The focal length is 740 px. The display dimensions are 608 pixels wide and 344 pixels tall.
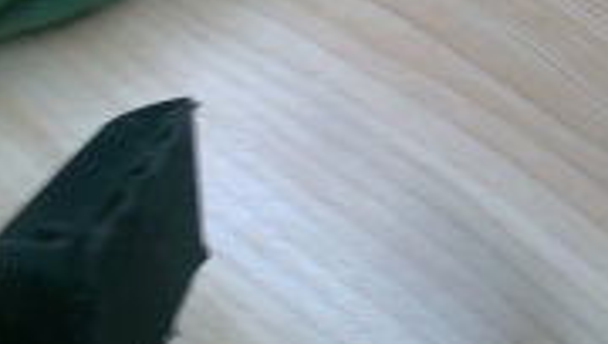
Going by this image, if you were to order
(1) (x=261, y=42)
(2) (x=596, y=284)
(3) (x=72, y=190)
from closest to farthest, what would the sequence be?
(3) (x=72, y=190) < (2) (x=596, y=284) < (1) (x=261, y=42)

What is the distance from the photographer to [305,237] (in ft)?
0.480

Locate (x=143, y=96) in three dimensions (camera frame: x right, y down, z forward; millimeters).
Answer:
(-33, -16, 158)

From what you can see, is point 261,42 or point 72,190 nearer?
point 72,190

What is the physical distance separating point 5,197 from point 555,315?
10.9cm

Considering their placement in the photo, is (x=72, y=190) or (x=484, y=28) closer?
(x=72, y=190)

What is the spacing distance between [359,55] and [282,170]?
0.104ft

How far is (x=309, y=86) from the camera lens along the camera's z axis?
0.520 feet

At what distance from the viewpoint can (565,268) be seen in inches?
5.66

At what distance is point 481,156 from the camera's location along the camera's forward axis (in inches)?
5.99

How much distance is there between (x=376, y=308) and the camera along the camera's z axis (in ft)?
0.464

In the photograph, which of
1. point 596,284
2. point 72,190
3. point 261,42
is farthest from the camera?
point 261,42

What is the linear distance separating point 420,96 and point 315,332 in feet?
0.178

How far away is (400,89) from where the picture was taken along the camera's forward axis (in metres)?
0.158

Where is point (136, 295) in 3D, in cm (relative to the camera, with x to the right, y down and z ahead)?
(-1.6, 1.2, 7.8)

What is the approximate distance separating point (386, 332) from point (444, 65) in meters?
0.059

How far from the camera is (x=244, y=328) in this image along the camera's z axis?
0.140 metres

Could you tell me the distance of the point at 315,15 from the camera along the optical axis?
0.541 feet

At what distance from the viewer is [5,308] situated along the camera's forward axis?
68mm

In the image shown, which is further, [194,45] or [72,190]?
[194,45]

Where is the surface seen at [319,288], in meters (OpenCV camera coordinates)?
(0.003, 0.022, 0.143)

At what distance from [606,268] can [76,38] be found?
0.121 metres

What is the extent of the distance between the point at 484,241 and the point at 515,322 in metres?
0.016
